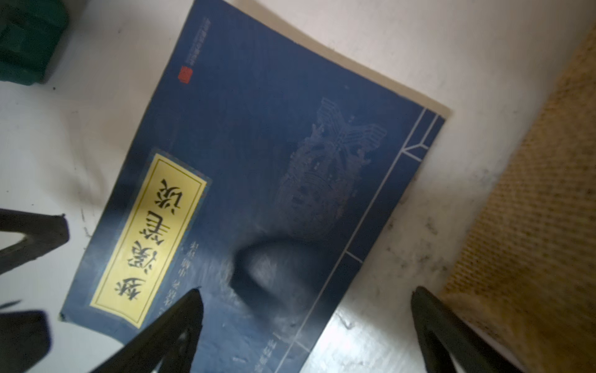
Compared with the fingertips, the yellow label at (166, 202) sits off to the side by 7.6 cm to the left.
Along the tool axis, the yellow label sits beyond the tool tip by 3.4 cm.
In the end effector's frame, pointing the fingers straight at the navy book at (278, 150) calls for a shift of 1.3 cm to the left and 5.4 cm up.
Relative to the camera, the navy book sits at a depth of 10.5 cm.
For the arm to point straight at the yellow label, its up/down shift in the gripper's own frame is 2.8 cm up.
